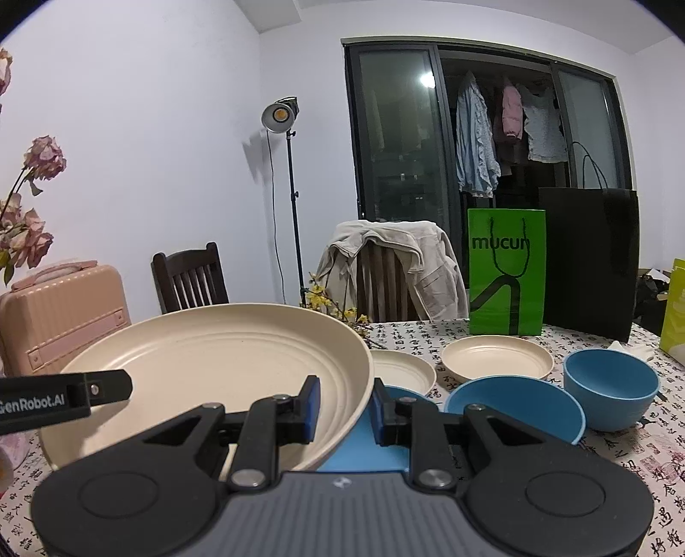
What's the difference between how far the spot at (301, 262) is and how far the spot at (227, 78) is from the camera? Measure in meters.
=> 0.63 m
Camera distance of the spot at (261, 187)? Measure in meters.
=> 1.91 m
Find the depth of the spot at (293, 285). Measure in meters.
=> 1.98 m
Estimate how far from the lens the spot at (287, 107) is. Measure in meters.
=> 1.54 m
